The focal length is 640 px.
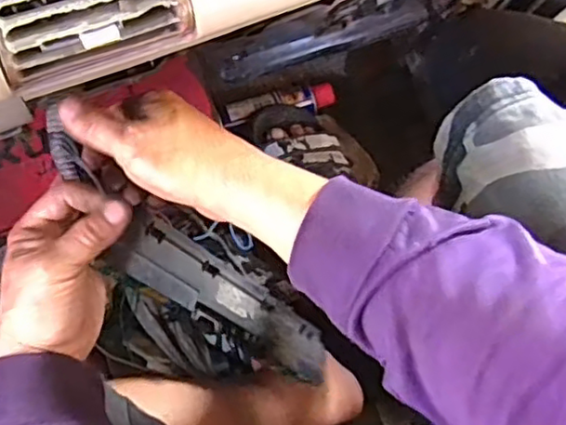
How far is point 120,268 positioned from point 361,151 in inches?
21.60

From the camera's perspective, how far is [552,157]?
405mm

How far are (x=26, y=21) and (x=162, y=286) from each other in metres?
0.252

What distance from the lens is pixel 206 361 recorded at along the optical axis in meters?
0.824

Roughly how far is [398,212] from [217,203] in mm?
105

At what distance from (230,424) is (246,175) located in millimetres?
289

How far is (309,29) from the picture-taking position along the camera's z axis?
27.52 inches

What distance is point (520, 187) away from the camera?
402 mm

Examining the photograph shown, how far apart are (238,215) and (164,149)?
6.1 centimetres

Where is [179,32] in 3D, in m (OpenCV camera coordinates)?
(-0.058, -0.101, 0.343)

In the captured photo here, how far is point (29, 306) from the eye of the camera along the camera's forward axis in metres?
0.392

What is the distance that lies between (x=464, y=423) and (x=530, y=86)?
0.216 metres

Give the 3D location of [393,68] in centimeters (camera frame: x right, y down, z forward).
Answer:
(15.9, -21.5, 95.7)

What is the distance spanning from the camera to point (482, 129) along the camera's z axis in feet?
1.403

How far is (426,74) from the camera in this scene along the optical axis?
945 millimetres

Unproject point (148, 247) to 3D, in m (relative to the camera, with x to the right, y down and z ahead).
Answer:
(-0.105, 0.027, 0.488)

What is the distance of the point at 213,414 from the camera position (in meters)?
0.572

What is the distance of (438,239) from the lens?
0.350 meters
